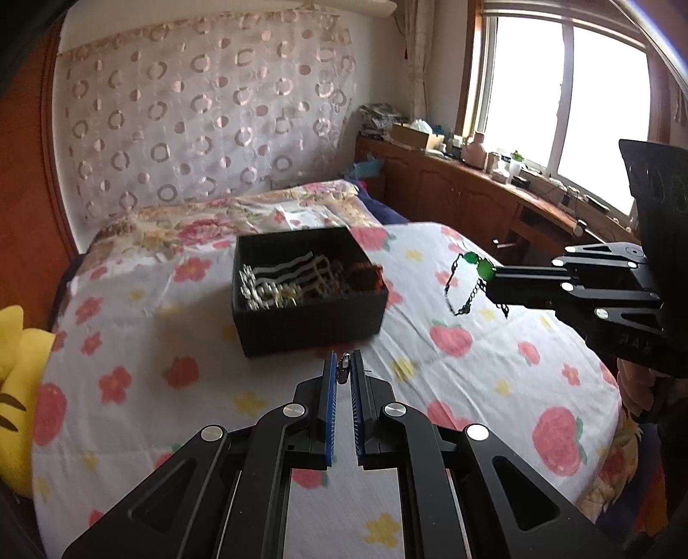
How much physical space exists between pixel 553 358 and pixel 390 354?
0.697ft

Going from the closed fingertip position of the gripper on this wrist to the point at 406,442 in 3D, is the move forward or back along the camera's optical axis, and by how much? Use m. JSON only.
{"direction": "back", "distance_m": 0.066}

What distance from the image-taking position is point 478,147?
1.316 metres

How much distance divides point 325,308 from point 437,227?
1.196ft

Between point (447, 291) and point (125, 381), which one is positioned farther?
point (447, 291)

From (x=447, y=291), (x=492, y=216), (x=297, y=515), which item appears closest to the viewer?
(x=297, y=515)

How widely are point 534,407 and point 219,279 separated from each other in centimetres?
37.7

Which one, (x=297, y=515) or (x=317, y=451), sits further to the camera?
(x=297, y=515)

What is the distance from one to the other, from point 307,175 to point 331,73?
898 mm

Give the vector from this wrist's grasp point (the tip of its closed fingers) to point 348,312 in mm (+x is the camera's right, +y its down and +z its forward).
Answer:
(4, -18, 85)

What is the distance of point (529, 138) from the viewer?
1219mm

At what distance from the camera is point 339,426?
17.9 cm

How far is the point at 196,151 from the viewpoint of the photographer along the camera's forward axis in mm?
1472

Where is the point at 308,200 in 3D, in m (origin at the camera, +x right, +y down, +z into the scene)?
(-0.172, -0.449, 1.229)

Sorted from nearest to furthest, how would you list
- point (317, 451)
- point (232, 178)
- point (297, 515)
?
point (317, 451), point (297, 515), point (232, 178)

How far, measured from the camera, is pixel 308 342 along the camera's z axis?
0.226m

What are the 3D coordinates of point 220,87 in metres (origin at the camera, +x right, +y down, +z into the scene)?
(-0.842, -1.406, 1.260)

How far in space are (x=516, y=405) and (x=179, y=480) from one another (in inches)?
10.23

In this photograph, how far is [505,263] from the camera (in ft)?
3.298

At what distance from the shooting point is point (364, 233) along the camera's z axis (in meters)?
0.419

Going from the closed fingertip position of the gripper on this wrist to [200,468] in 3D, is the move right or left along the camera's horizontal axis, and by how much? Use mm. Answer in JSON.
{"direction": "left", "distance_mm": 38}

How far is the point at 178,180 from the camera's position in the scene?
5.000ft

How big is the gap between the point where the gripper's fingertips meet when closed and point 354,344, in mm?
114

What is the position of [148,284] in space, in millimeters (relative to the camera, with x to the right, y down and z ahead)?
(-255, -11, 279)

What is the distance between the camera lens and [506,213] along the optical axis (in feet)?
3.673

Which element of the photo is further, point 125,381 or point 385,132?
point 385,132

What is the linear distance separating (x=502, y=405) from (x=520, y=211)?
1232mm
